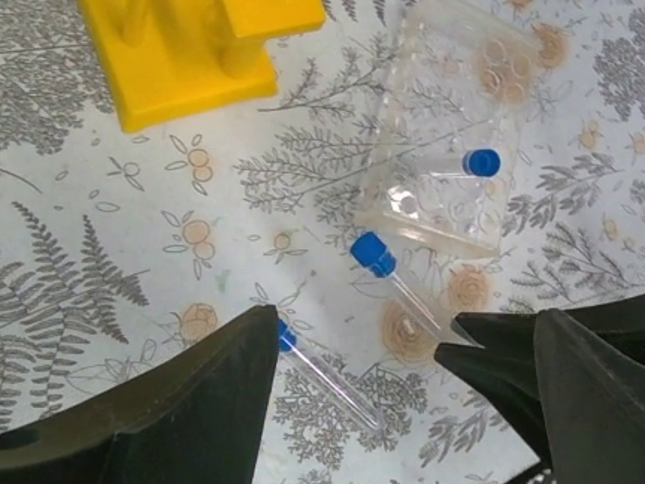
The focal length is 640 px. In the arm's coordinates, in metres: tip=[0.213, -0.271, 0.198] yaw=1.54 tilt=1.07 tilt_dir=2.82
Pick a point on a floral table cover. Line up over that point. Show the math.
Floral table cover: at (20, 245)
Spot straight below the gripper: (234, 316)
Error right in the image: about -0.094 m
Error up in the image: about 0.031 m
Image right, in the arm's axes = (cos(yaw), sin(yaw)) = (cos(1.54), sin(1.54)) = (0.031, 1.000)
Image up, in the arm's axes = (-sin(yaw), cos(yaw)) = (-1.000, 0.031)
Move = error right * image right + error up * image up = -0.094 * (0.031, 1.000) + 0.031 * (-1.000, 0.031) = (-0.034, -0.093) m
Goal = tip + move = (0.213, -0.271) + (-0.034, -0.093) = (0.179, -0.364) m
Length of the move = sqrt((-0.034)^2 + (-0.093)^2) = 0.099 m
Lined up to begin with (within 0.02 m)? 0.099 >= 0.02, so no
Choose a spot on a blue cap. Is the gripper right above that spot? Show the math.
Blue cap: at (372, 253)
Spot straight below the gripper: (234, 316)
Error right in the image: about 0.035 m
Error up in the image: about 0.026 m
Image right, in the arm's axes = (cos(yaw), sin(yaw)) = (cos(1.54), sin(1.54)) = (0.031, 1.000)
Image up, in the arm's axes = (-sin(yaw), cos(yaw)) = (-1.000, 0.031)
Move = error right * image right + error up * image up = 0.035 * (0.031, 1.000) + 0.026 * (-1.000, 0.031) = (-0.025, 0.036) m
Goal = tip + move = (0.213, -0.271) + (-0.025, 0.036) = (0.188, -0.235) m
Length of the move = sqrt((-0.025)^2 + 0.036^2) = 0.044 m
Lined up (within 0.02 m)? 0.044 >= 0.02, so no
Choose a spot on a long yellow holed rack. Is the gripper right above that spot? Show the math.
Long yellow holed rack: at (187, 12)
Spot straight below the gripper: (234, 316)
Error right in the image: about -0.030 m
Error up in the image: about 0.145 m
Image right, in the arm's axes = (cos(yaw), sin(yaw)) = (cos(1.54), sin(1.54)) = (0.031, 1.000)
Image up, in the arm's axes = (-sin(yaw), cos(yaw)) = (-1.000, 0.031)
Move = error right * image right + error up * image up = -0.030 * (0.031, 1.000) + 0.145 * (-1.000, 0.031) = (-0.146, -0.026) m
Goal = tip + move = (0.213, -0.271) + (-0.146, -0.026) = (0.067, -0.297) m
Length of the move = sqrt((-0.146)^2 + (-0.026)^2) = 0.148 m
Lined up (within 0.02 m)? 0.148 >= 0.02, so no
